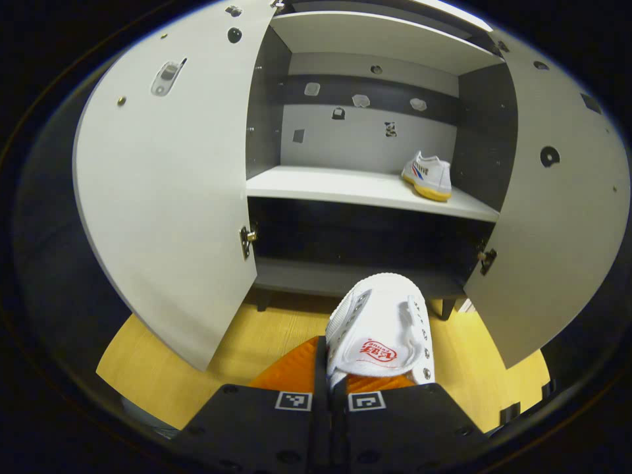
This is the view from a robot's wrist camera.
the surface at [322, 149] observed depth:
52.6 cm.
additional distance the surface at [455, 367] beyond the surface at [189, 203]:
10.2 cm.
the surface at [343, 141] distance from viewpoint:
50.8 cm.
